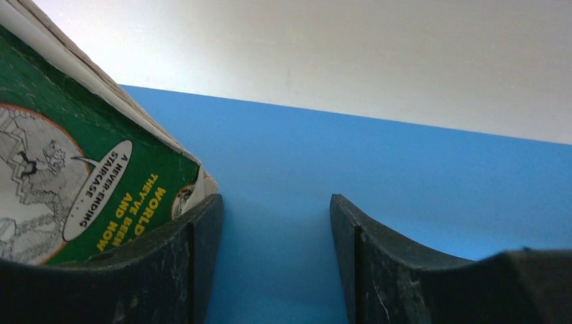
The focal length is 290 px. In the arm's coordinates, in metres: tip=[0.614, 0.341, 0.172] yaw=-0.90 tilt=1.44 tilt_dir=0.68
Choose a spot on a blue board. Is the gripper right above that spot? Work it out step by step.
Blue board: pixel (469, 190)
Where the gripper would land: (276, 204)
Error right in the picture ~ 0.101 m
Error up in the picture ~ 0.004 m
Picture right, in the arm's axes = (cos(yaw), sin(yaw)) = (cos(-0.90), sin(-0.90)) = (0.622, -0.783)
Picture up, in the arm's axes = (-sin(yaw), cos(yaw)) = (0.783, 0.622)
Move = error right * picture right + error up * picture up = 0.101 * (0.622, -0.783) + 0.004 * (0.783, 0.622) = (0.066, -0.077) m
Goal = tip + move = (0.614, 0.341) + (0.066, -0.077) = (0.680, 0.264) m
Distance to move = sqrt(0.066**2 + (-0.077)**2) = 0.101 m
Lined up (within 0.02 m)? 0.101 >= 0.02, so no
